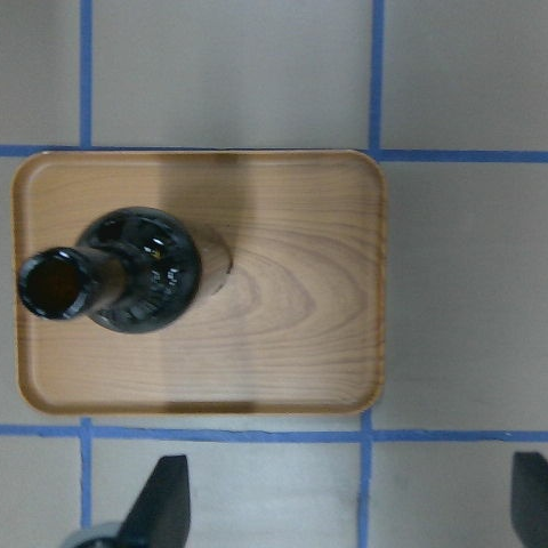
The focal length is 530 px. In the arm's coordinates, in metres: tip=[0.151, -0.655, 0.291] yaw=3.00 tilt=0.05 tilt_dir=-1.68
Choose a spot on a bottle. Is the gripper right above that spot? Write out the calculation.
Bottle: pixel (138, 267)
Where the gripper would land: (321, 325)
Offset right in the picture ~ -0.095 m
Offset up in the picture ~ 0.057 m
Picture right, in the arm's axes = (cos(yaw), sin(yaw)) = (cos(3.00), sin(3.00)) = (-0.990, 0.141)
Picture up, in the arm's axes = (-sin(yaw), cos(yaw)) = (-0.141, -0.990)
Move = offset right * picture right + offset up * picture up = -0.095 * (-0.990, 0.141) + 0.057 * (-0.141, -0.990) = (0.086, -0.070) m
Target = tip + move = (0.151, -0.655) + (0.086, -0.070) = (0.237, -0.725) m
Length of the move = sqrt(0.086**2 + (-0.070)**2) = 0.111 m
Lined up (within 0.02 m)? 0.111 >= 0.02, so no
